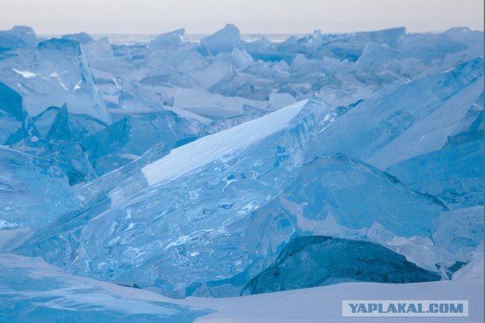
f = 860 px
Input: Could you tell me the width of the blue ice shard at (187, 205)? Give it in meters. No need to be exact. Format: JSON
Output: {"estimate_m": 0.5}
Input: what is distance of the blue ice shard at (187, 205) to the camera
Give it in meters. No need to be exact. Format: JSON
Output: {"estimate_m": 3.5}
